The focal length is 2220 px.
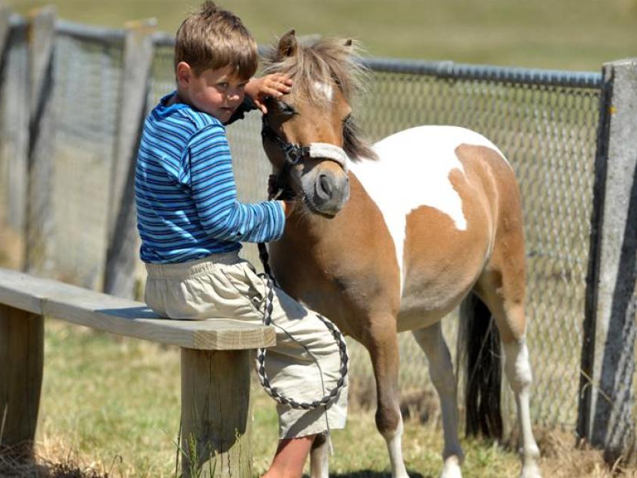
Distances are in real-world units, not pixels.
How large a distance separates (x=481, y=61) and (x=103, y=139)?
104 feet

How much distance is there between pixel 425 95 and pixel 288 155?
470 cm

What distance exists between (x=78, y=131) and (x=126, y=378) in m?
4.45

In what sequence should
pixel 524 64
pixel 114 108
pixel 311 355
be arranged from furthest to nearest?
pixel 524 64
pixel 114 108
pixel 311 355

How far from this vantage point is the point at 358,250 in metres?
8.16

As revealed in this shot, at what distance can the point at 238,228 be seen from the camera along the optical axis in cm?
697

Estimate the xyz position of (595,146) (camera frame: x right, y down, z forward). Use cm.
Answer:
(128, -43, 1030)

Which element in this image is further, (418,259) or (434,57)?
(434,57)

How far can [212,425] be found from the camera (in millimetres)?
7262

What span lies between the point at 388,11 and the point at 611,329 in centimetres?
6654

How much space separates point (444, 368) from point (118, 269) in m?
5.18

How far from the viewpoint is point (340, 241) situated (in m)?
8.09

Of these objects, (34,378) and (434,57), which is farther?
(434,57)

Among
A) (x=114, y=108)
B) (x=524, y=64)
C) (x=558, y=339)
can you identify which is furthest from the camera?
(x=524, y=64)

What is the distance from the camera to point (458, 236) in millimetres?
9140

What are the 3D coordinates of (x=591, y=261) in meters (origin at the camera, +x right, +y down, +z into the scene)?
(1.25, 0.10, 10.11)

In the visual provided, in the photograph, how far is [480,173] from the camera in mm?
9850

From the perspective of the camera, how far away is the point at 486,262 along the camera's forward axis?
390 inches

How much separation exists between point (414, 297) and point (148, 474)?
1.29 m

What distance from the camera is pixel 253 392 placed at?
1272 centimetres

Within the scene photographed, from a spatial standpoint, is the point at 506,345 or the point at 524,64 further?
the point at 524,64

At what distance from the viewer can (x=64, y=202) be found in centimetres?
1803

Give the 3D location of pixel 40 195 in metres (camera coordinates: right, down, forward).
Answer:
(-2.22, -0.35, 17.74)
